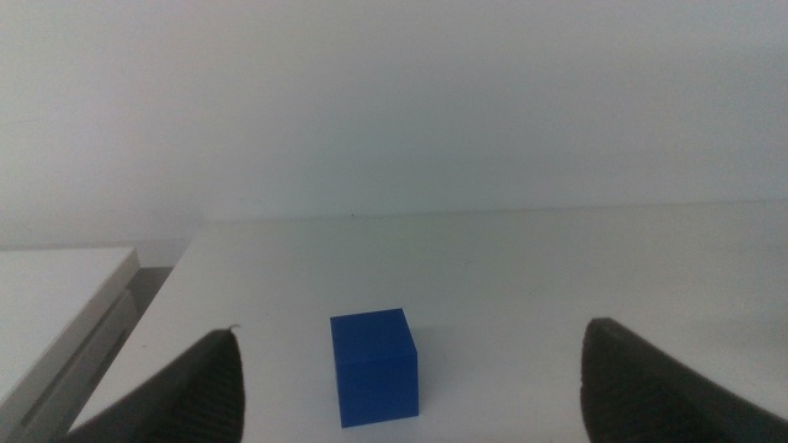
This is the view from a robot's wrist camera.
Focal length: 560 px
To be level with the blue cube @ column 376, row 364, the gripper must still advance 18 centimeters.
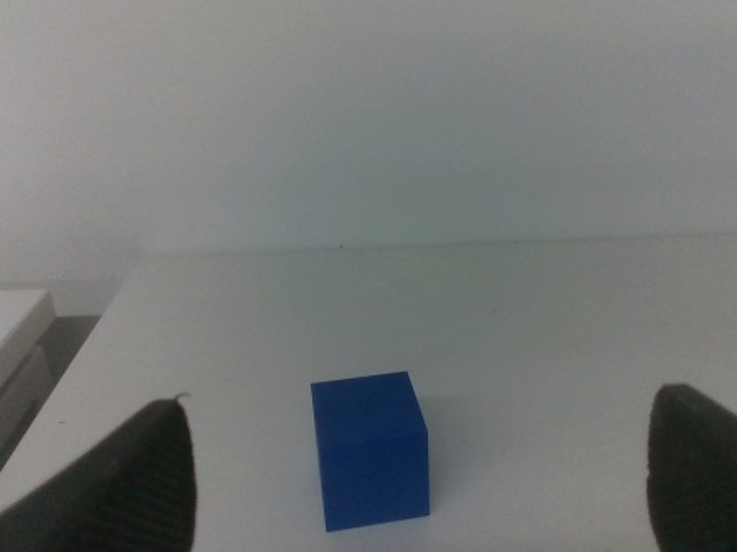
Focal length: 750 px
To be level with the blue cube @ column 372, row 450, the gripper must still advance 18 centimeters.
